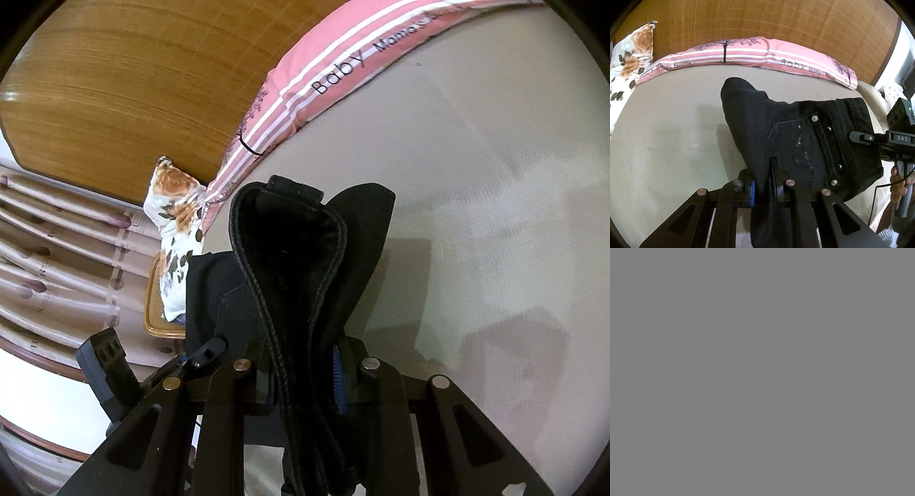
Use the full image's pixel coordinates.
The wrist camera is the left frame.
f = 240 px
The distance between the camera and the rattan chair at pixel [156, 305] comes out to 36.1 inches.
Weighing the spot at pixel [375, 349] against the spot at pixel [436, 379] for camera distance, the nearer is the spot at pixel [436, 379].
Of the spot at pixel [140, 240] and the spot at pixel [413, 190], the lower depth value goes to the spot at pixel [413, 190].
